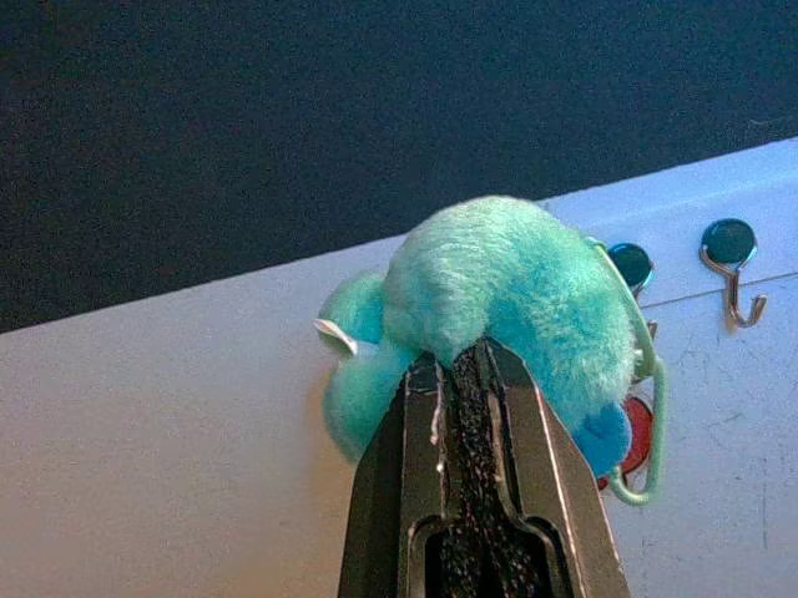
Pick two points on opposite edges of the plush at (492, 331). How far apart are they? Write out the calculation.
Real size ≈ 7.7 cm
Opposite edges: (317, 320), (633, 341)
Apparent size = √((633 − 317)² + (341 − 320)²) = 317 px
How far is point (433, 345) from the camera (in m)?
0.103
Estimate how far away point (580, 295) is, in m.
0.114
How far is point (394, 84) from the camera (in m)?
0.227
